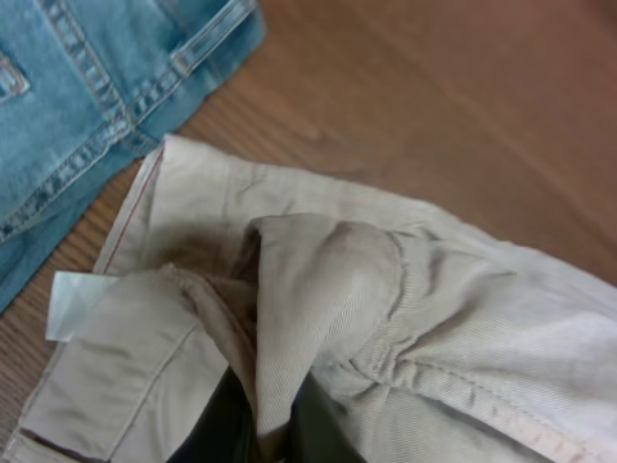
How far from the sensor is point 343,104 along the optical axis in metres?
0.282

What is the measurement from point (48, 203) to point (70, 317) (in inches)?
2.48

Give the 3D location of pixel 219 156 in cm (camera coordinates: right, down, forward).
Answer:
(-5.2, -4.3, 23.6)

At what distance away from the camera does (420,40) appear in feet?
1.017

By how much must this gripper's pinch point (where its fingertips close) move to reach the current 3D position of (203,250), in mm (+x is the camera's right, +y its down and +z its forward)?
(-51, -23, 142)

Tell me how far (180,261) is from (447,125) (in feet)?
0.685

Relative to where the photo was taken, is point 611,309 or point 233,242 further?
point 611,309

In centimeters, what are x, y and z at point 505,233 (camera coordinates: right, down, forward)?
(14.0, 0.1, 31.0)

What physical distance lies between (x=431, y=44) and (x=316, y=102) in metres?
0.105

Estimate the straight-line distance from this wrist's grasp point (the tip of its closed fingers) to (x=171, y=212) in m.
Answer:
0.158

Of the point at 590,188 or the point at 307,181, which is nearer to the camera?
the point at 307,181

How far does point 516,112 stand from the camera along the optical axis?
329 mm

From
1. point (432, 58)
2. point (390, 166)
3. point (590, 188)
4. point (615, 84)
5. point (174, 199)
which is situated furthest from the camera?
point (615, 84)

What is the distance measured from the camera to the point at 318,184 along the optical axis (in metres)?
0.263

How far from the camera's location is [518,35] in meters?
0.340

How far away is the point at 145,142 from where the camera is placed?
8.21 inches

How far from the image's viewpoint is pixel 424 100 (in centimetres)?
30.4

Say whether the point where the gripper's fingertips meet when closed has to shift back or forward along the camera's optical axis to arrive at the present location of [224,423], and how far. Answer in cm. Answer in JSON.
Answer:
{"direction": "back", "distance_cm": 3.2}

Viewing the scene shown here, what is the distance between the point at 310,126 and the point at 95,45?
5.26 inches

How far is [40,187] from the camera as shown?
178 mm

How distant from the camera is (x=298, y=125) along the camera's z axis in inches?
10.62

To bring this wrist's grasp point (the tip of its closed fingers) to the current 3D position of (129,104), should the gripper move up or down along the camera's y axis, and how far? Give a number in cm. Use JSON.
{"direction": "up", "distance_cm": 9.5}

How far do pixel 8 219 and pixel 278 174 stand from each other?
0.470 ft

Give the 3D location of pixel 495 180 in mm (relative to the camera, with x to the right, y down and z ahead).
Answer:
(134, -37, 314)

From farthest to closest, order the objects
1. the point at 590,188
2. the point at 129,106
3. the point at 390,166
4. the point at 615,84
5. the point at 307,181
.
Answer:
the point at 615,84 > the point at 590,188 > the point at 390,166 > the point at 307,181 > the point at 129,106

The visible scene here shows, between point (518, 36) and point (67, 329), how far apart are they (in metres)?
0.379

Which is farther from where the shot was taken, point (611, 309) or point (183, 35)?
point (611, 309)
